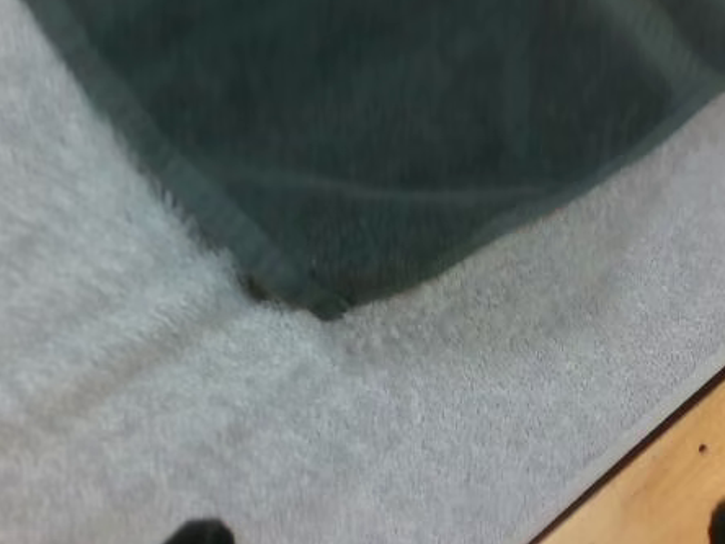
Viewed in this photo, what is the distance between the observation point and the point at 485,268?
0.416 m

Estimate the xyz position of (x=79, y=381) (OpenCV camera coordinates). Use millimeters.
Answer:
(-102, 40, 367)

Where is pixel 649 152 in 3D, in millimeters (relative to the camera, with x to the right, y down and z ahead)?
(129, -54, 443)

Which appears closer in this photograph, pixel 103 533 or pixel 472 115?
pixel 103 533

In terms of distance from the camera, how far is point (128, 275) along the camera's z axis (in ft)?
1.264

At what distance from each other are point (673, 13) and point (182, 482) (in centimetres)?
30.5

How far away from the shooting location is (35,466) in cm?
35.6

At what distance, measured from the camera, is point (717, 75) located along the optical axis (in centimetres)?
46.0

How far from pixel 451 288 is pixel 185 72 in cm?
13.8

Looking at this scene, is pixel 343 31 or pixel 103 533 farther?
pixel 343 31

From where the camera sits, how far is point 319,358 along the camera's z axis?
0.389 metres

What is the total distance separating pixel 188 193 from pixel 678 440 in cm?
22.5

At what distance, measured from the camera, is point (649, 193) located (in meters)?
0.438

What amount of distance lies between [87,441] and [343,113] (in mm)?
165

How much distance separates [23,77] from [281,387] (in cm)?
15.8

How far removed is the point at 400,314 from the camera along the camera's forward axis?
1.324ft

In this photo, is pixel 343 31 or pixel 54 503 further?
pixel 343 31

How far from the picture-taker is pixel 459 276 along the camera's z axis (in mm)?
413

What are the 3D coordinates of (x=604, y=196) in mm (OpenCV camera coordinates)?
(107, -33, 434)

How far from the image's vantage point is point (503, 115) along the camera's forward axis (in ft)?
1.412

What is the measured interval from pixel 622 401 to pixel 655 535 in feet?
0.182
